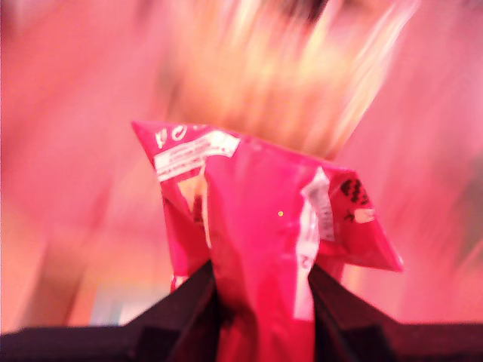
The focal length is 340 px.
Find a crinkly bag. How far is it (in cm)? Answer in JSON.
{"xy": [262, 209], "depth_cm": 9.6}
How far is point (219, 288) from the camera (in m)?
0.095
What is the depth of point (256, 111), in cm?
29.8
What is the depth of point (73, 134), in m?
0.332
